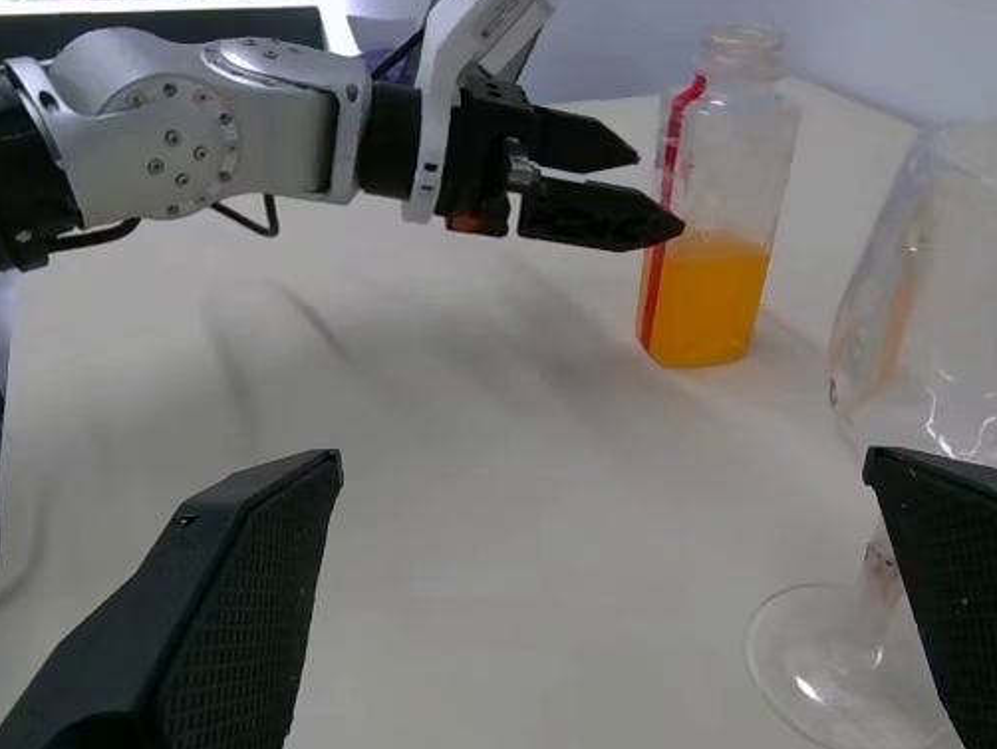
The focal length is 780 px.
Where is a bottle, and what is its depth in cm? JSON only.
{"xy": [727, 132], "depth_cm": 31.5}
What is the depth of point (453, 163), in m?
0.33
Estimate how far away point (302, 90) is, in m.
0.30
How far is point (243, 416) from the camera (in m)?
0.35
